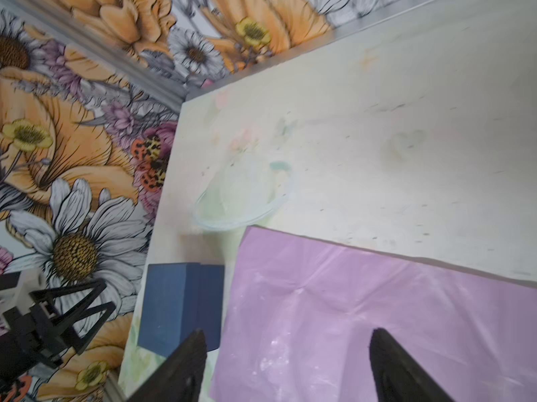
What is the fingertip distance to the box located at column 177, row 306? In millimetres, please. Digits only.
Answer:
305
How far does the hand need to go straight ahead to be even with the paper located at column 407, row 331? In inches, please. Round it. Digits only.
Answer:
4
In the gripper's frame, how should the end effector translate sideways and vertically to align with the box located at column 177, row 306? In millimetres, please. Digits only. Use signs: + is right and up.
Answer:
(-163, -181)
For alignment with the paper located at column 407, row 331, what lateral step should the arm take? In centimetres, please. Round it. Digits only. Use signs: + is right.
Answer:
+12
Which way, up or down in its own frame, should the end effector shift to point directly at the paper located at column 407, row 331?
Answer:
down
